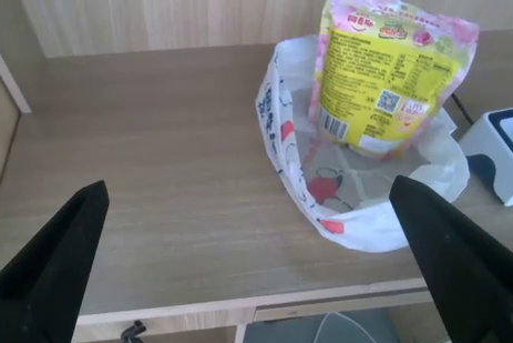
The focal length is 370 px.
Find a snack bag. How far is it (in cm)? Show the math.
Pixel: (394, 50)
Opposite edges: (317, 58), (447, 97)
Span in pixels = sqrt((447 - 317)^2 + (97 - 58)^2) = 136 px
Actual span: about 15.9 cm
Depth = focal length * actual span / span in pixels = 370 * 15.9 / 136 = 43.3 cm
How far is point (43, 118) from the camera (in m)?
0.559
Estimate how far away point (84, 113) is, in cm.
56.5
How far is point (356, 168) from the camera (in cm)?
49.8
